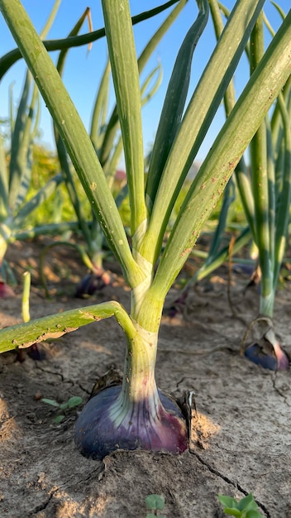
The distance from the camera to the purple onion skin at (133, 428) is 0.45 meters.
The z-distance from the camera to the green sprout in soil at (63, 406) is 0.52 meters.
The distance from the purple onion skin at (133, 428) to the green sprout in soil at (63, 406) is 0.08 meters.
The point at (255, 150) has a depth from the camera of 0.57 meters.
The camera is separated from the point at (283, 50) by 0.42 meters.
